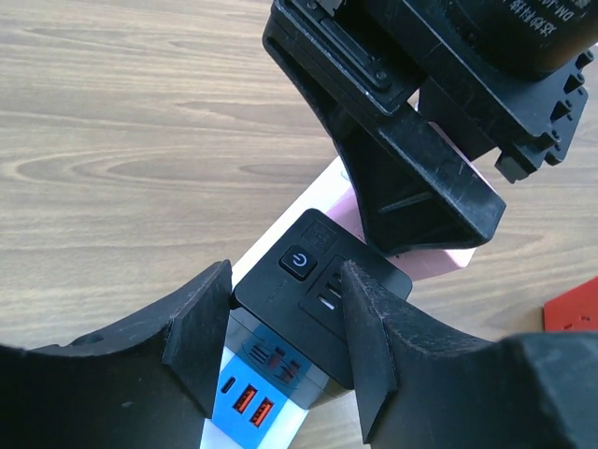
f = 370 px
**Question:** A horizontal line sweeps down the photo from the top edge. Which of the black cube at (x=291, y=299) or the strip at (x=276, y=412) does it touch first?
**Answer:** the black cube

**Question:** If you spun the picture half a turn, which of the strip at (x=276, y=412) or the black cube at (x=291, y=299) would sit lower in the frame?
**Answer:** the black cube

